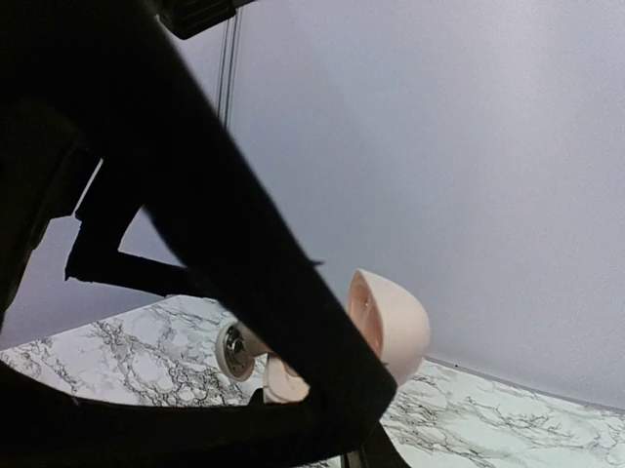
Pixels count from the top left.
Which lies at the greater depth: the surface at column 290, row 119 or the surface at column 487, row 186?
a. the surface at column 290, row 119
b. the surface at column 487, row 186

a. the surface at column 290, row 119

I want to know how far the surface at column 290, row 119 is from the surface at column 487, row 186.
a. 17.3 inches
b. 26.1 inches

a. 17.3 inches

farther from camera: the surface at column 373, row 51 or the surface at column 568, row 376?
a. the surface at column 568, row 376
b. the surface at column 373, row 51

b. the surface at column 373, row 51

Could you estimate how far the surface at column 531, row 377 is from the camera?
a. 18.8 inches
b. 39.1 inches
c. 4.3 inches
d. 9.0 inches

a. 18.8 inches

